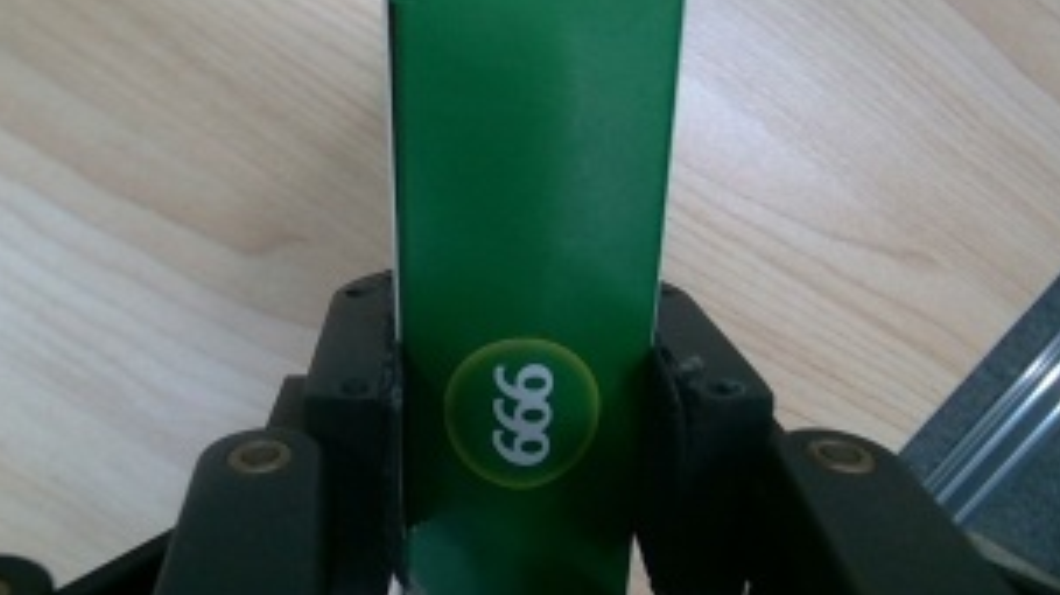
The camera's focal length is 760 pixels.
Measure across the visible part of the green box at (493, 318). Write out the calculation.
True span ~ 2.7 cm
Edge pixels: (400, 318), (652, 318)
Apparent span = 652 - 400 = 252 px
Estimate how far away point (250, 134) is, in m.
0.211
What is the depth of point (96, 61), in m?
0.204
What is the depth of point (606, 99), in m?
0.076
